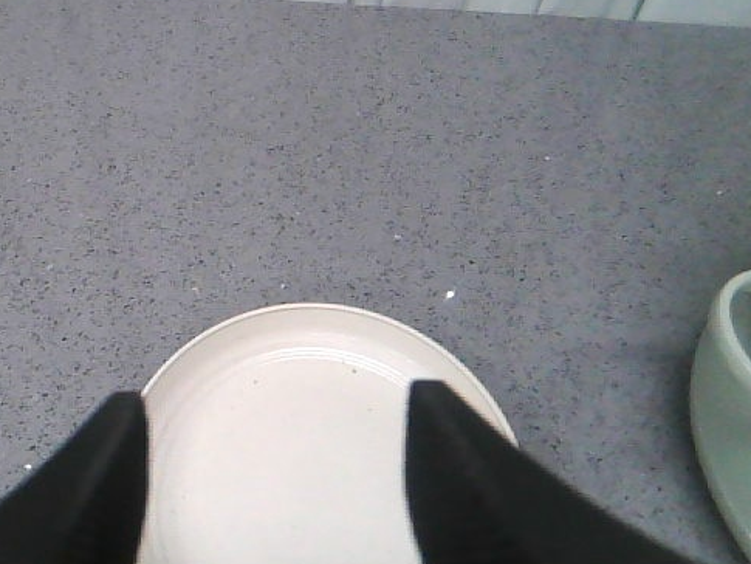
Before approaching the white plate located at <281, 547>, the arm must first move 0.5 centimetres to the right and 18.9 centimetres down.
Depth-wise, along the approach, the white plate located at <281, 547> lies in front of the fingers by 17.9 centimetres.
